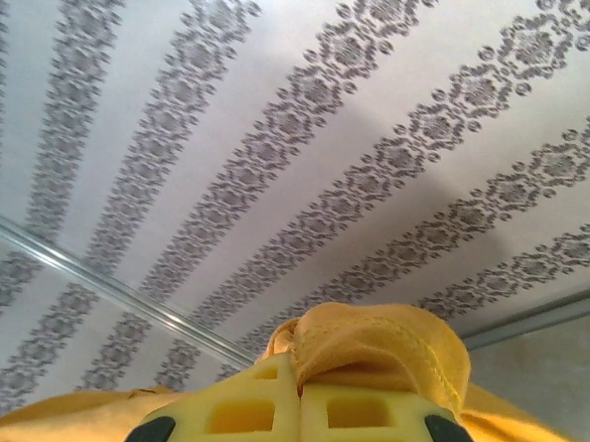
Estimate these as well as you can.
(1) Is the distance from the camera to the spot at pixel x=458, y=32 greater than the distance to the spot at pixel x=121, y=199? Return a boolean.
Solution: False
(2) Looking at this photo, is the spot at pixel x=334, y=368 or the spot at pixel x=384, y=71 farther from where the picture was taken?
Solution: The spot at pixel x=384, y=71
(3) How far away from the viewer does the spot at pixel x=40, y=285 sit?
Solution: About 0.825 m
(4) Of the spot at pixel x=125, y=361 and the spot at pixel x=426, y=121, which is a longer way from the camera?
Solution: The spot at pixel x=125, y=361
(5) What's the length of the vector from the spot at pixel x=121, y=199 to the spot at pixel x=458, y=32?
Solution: About 0.583 m
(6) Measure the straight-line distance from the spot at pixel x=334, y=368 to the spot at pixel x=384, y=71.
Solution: About 0.411 m
